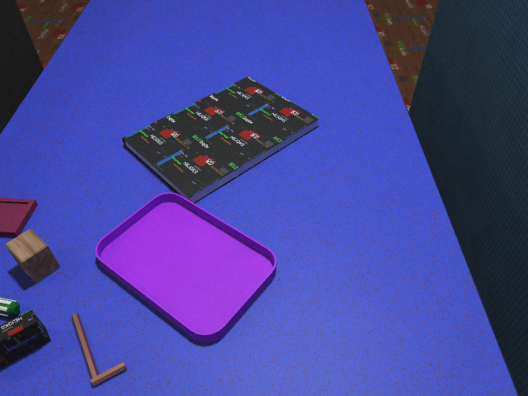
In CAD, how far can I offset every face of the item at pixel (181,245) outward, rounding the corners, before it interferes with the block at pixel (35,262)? 0.042m
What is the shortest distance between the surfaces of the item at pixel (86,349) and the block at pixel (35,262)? 0.066m
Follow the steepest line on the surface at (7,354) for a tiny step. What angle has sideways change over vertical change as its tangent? 0 deg
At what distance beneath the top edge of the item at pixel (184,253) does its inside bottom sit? 0.014m
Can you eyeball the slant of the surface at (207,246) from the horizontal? 0 deg
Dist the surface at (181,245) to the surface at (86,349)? 0.148m
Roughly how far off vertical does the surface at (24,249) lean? 90 deg
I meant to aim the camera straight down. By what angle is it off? 44 deg
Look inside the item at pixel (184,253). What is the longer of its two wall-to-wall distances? 0.180m
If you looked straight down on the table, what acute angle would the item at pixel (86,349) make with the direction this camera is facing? 30 deg
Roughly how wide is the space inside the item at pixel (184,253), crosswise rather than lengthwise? 0.121m
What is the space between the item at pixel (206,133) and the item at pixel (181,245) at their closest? 0.004m
